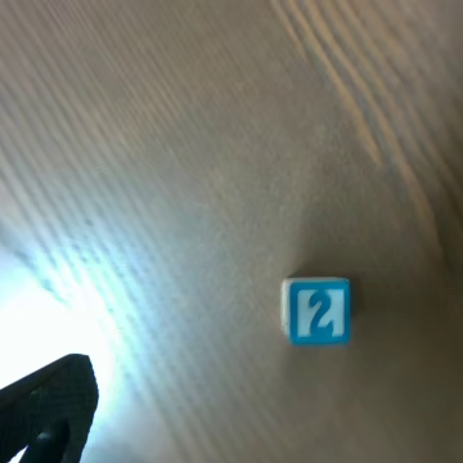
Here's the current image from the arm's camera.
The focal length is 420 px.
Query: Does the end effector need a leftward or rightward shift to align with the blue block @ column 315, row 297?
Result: Right.
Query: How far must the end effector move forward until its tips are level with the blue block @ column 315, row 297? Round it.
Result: Approx. 10 cm.
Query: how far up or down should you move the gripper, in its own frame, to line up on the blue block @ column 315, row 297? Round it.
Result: Down: 4 cm.
